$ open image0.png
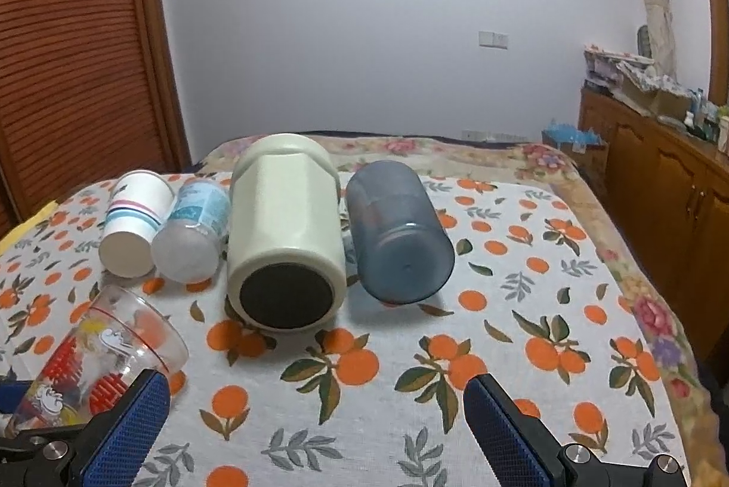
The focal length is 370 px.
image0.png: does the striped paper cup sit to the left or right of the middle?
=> Left.
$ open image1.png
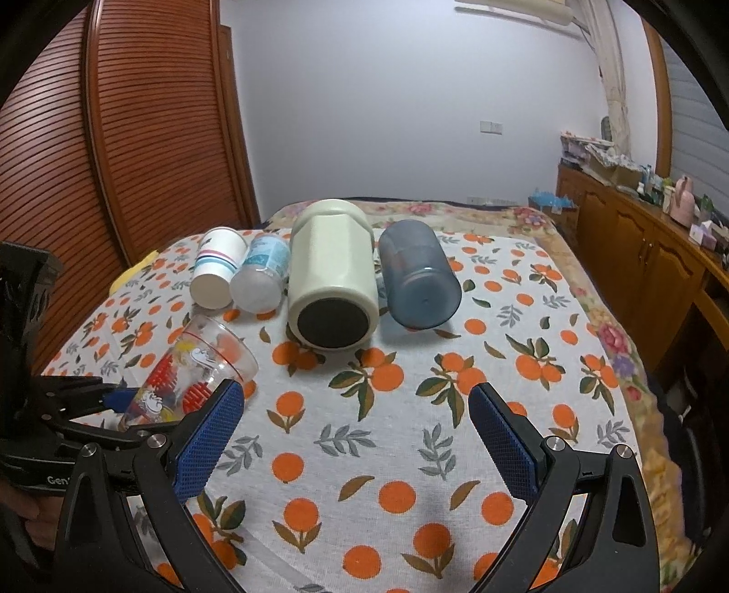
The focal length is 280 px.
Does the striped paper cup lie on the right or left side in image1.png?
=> Left.
